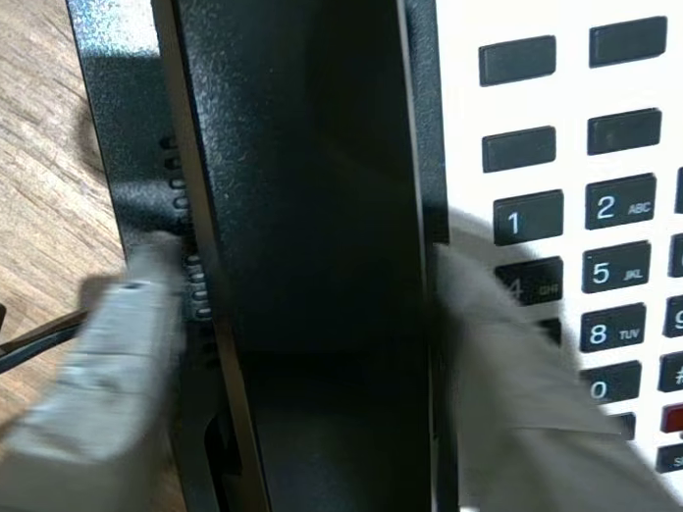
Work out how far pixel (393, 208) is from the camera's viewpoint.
11.3 centimeters

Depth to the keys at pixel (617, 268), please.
15.7 centimeters

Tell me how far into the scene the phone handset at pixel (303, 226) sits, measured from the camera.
11.2 centimeters

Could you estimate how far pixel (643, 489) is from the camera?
8.7 centimeters

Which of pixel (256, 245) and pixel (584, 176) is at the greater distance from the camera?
pixel (584, 176)

